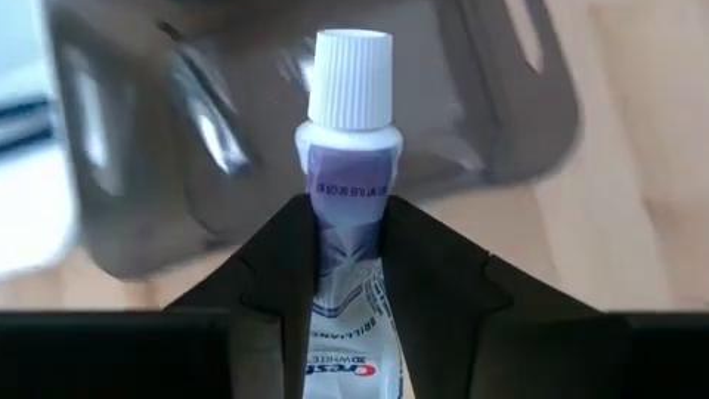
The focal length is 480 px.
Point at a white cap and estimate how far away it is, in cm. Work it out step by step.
Pixel: (352, 90)
Opposite edges: (350, 30), (350, 129)
Size in pixels = 129 - 30 = 99 px
Real size ≈ 1.8 cm
Depth = focal length * real size / size in pixels = 480 * 1.8 / 99 = 8.7 cm
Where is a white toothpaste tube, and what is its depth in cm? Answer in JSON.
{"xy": [349, 139], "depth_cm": 8.6}
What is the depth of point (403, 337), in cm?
8.8
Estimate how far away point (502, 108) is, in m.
0.23
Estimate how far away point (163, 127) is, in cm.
27.1
